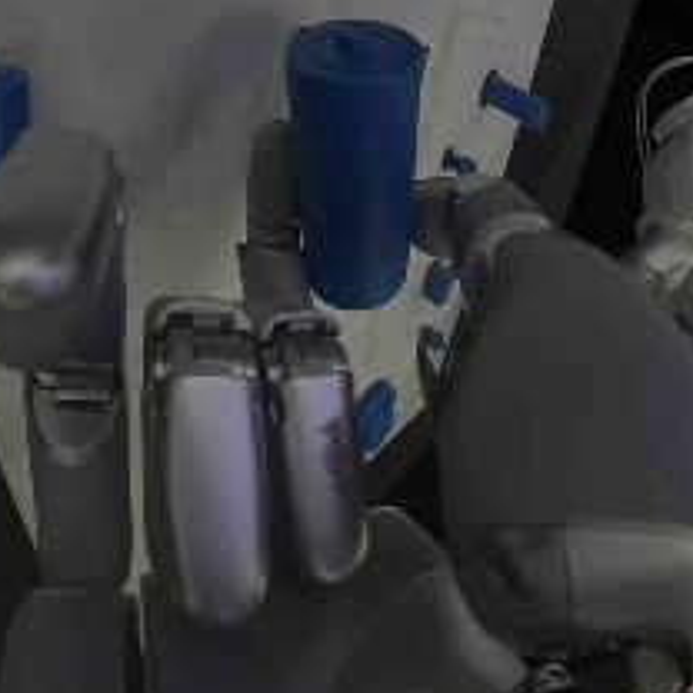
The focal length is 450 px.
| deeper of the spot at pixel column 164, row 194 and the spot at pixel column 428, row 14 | the spot at pixel column 428, row 14 |
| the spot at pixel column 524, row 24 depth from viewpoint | 27.0 cm |
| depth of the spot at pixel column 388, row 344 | 33.9 cm |
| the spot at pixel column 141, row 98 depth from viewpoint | 11.9 cm |
